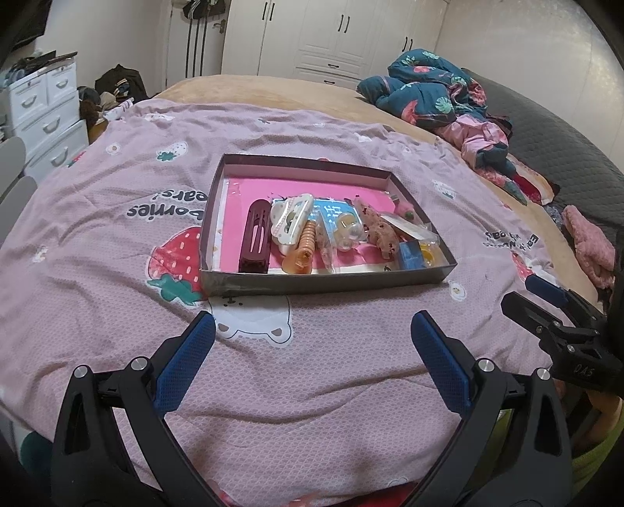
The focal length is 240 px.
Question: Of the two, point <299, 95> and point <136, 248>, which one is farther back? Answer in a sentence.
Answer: Point <299, 95> sits farther back.

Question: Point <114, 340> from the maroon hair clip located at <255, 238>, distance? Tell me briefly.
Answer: Around 188 millimeters.

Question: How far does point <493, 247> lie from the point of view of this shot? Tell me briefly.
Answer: Maybe 389 millimeters.

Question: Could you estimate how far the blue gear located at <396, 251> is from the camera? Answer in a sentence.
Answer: I'd need a view that shows the blue gear, and this one doesn't.

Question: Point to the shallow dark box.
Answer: <323, 281>

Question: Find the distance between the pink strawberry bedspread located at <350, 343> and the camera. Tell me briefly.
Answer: 212 millimeters.

